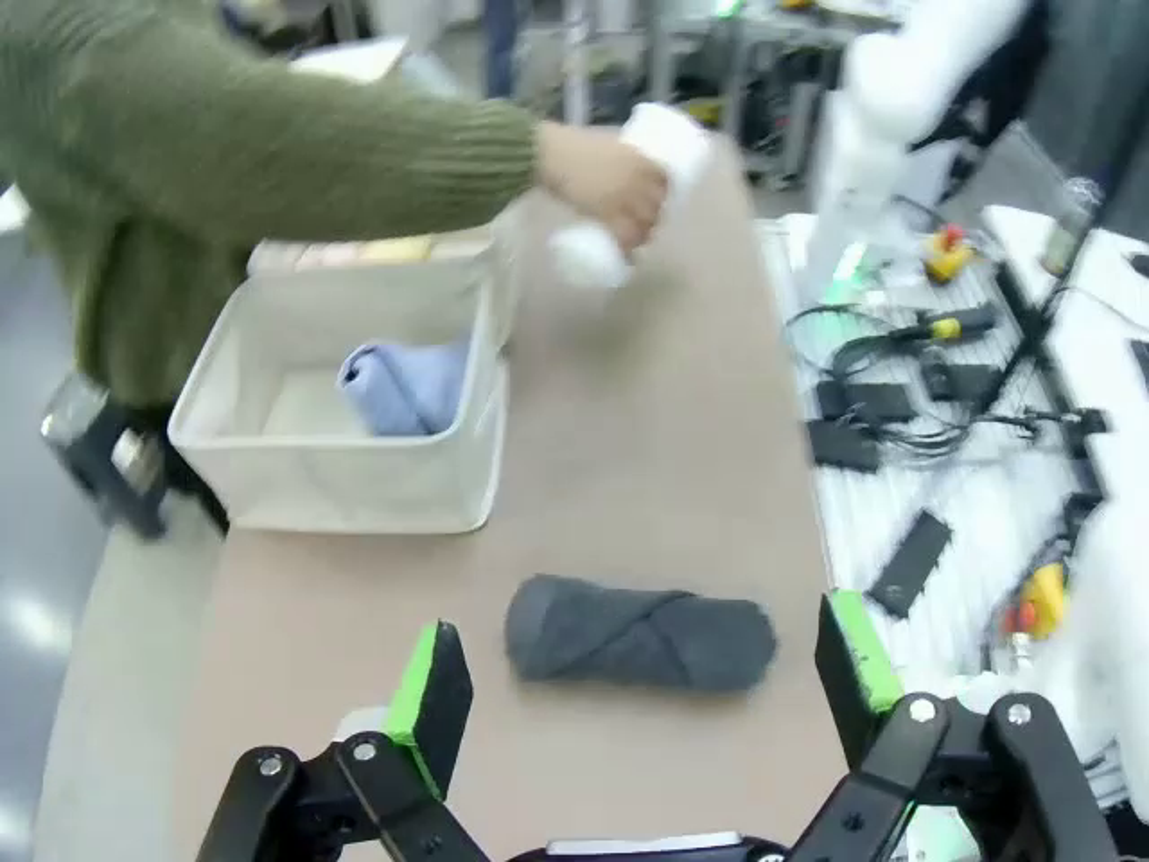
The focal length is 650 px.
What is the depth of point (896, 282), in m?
0.973
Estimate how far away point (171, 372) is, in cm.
70.6
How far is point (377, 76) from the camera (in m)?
1.368
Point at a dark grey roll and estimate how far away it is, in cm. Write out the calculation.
Pixel: (571, 629)
Endpoints: (507, 625), (774, 643)
Size in the image = √((774 - 507)² + (643 - 625)²) = 268 px
True size ≈ 20.6 cm
Depth = focal length · true size / size in the image = 650 · 20.6 / 268 = 50.0 cm
